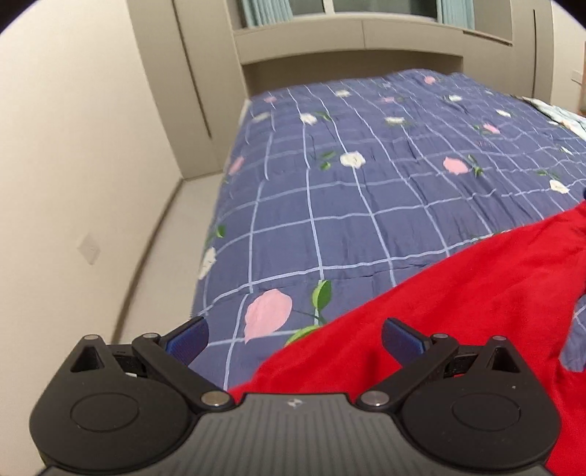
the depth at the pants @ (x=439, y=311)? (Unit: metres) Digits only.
0.184

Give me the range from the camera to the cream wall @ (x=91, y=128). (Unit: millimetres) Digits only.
774

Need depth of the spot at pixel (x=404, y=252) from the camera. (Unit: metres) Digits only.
0.252

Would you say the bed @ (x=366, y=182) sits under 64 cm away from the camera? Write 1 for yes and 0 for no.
1

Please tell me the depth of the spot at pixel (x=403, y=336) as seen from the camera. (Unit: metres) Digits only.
0.112

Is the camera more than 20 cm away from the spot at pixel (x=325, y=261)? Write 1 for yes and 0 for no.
1

